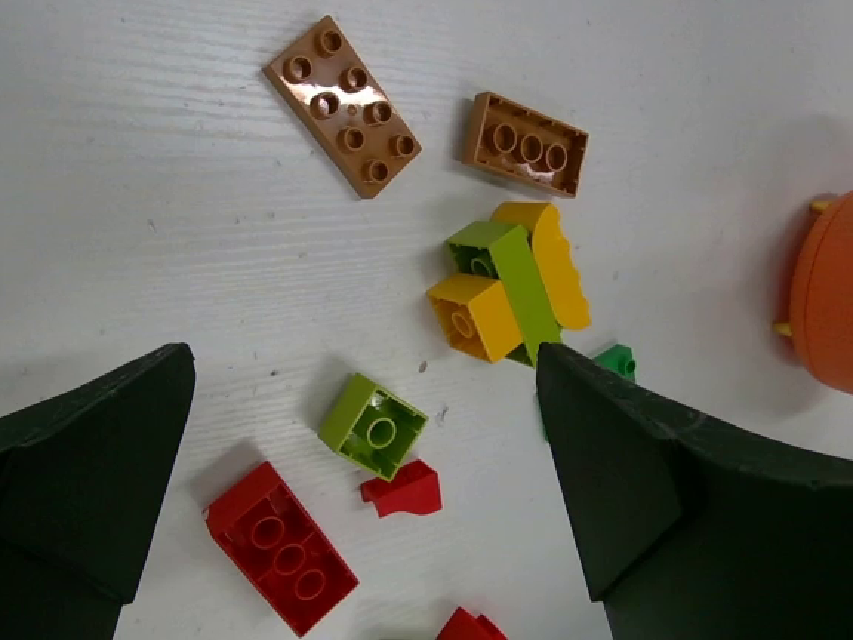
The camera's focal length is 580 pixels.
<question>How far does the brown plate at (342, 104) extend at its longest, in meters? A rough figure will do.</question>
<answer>Approx. 0.06 meters.</answer>
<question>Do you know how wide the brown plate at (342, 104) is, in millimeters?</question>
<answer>Approx. 32 millimeters.</answer>
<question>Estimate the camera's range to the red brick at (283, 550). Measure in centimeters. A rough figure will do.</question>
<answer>Approx. 22 centimeters.</answer>
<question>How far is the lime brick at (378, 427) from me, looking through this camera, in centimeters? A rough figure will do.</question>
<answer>Approx. 24 centimeters.</answer>
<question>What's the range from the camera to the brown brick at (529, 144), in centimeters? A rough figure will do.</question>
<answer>Approx. 27 centimeters.</answer>
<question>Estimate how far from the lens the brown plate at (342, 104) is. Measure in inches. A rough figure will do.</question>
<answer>Approx. 9 inches.</answer>
